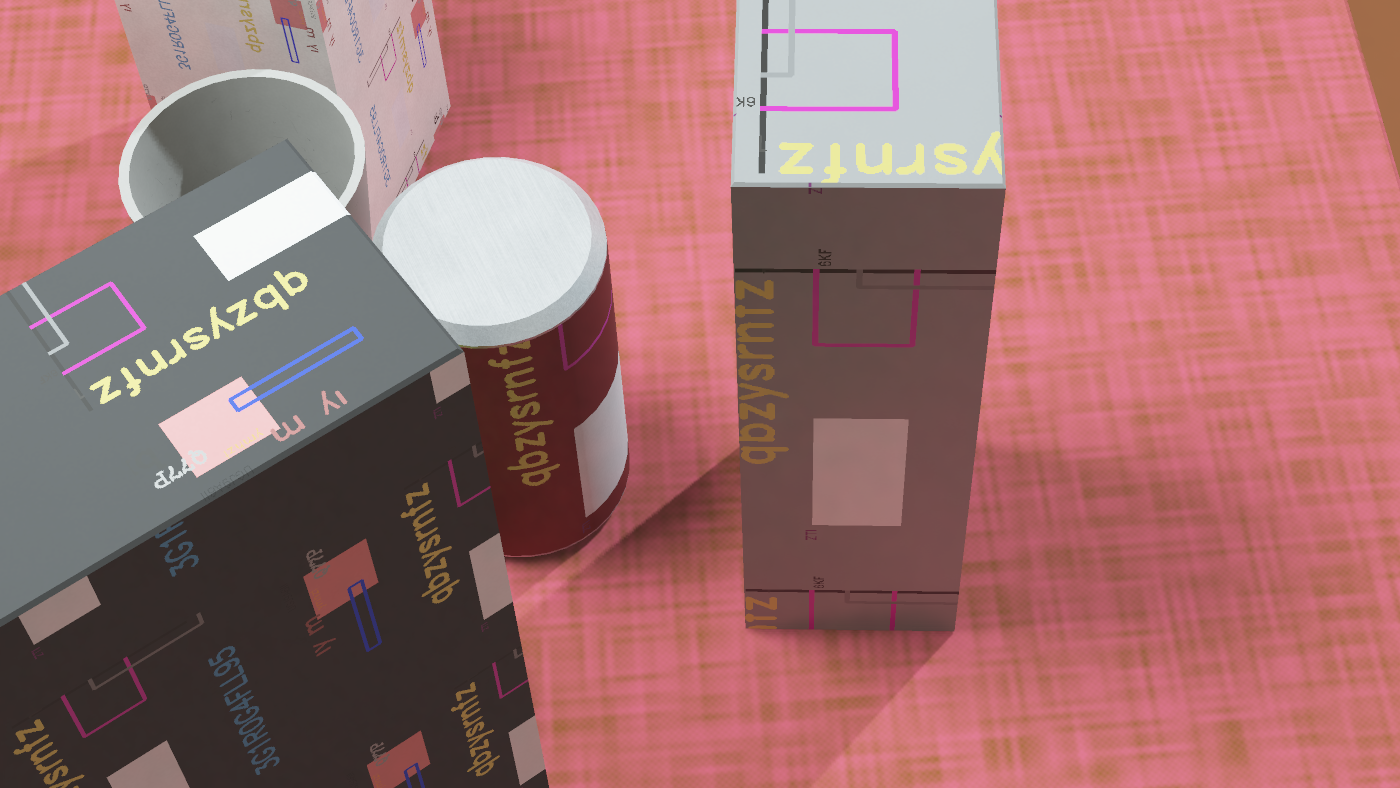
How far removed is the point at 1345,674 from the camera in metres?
0.73

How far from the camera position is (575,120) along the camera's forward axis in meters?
0.86

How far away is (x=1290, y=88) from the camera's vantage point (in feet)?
2.81

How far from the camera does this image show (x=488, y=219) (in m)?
0.68

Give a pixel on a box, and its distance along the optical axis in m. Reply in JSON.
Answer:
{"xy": [862, 301], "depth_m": 0.601}

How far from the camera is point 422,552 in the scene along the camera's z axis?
46.3 centimetres

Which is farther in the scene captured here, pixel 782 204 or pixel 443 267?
pixel 443 267

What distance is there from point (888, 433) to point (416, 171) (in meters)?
0.26

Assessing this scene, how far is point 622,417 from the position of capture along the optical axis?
2.438 ft

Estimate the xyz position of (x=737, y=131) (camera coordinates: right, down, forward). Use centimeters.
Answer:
(0.9, -6.2, 57.3)

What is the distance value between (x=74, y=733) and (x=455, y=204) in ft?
0.92

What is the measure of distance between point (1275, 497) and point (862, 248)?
0.785 ft

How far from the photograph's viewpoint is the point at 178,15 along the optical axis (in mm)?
745

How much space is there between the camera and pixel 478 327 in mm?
660

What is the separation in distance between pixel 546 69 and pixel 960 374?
11.65 inches

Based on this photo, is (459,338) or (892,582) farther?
(892,582)

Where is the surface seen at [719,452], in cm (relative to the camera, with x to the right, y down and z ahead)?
(0.6, 1.9, 78.0)

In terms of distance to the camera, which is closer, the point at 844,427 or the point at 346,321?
the point at 346,321
